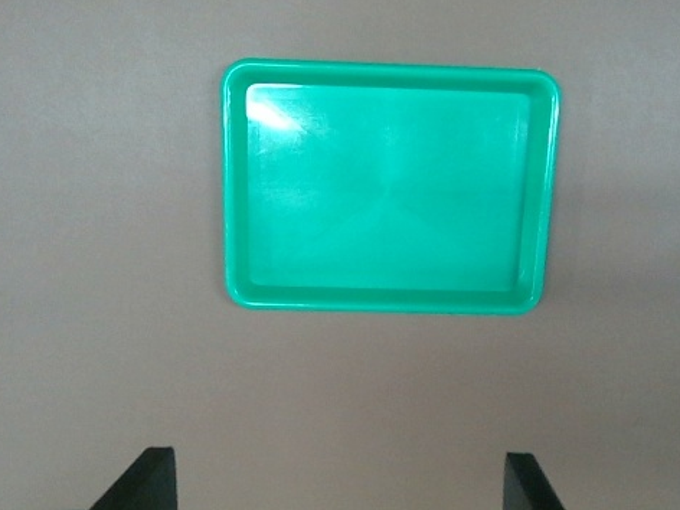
* **the point at (175,77) distance from viewpoint:** 57.7cm
* **distance camera to the point at (394,160):** 58.8cm
* **the point at (425,185) depth from viewpoint:** 59.2cm
* **sensor-to-point at (134,180) distance:** 59.8cm
